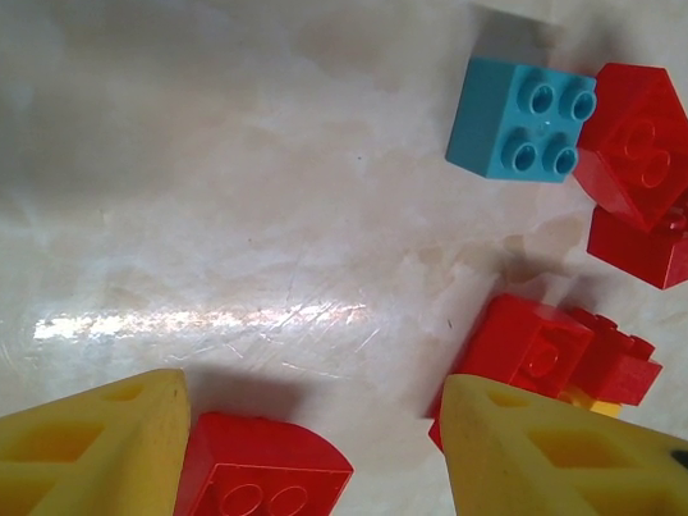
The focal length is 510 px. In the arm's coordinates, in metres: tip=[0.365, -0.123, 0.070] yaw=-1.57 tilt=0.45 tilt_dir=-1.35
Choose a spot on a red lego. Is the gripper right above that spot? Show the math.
Red lego: at (641, 151)
Spot straight below the gripper: (232, 271)
Error right in the image ≈ 0.127 m
Error up in the image ≈ 0.028 m
Image right, in the arm's axes = (cos(yaw), sin(yaw)) = (cos(-1.57), sin(-1.57)) = (0.001, -1.000)
Image up, in the arm's axes = (-sin(yaw), cos(yaw)) = (1.000, 0.001)
Move = error right * image right + error up * image up = 0.127 * (0.001, -1.000) + 0.028 * (1.000, 0.001) = (0.028, -0.127) m
New position = tip + move = (0.365, -0.123) + (0.028, -0.127) = (0.393, -0.250) m
Length of the move = sqrt(0.028^2 + (-0.127)^2) = 0.130 m
Lined up (within 0.02 m)? 0.130 >= 0.02, so no
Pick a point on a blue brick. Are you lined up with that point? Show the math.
Blue brick: at (521, 118)
Spot straight below the gripper: (232, 271)
Error right in the image ≈ 0.077 m
Error up in the image ≈ 0.041 m
Image right, in the arm's axes = (cos(yaw), sin(yaw)) = (cos(-1.57), sin(-1.57)) = (0.001, -1.000)
Image up, in the arm's axes = (-sin(yaw), cos(yaw)) = (1.000, 0.001)
Move = error right * image right + error up * image up = 0.077 * (0.001, -1.000) + 0.041 * (1.000, 0.001) = (0.041, -0.077) m
New position = tip + move = (0.365, -0.123) + (0.041, -0.077) = (0.406, -0.200) m
Length of the move = sqrt(0.041^2 + (-0.077)^2) = 0.087 m
Lined up (within 0.02 m)? 0.087 >= 0.02, so no
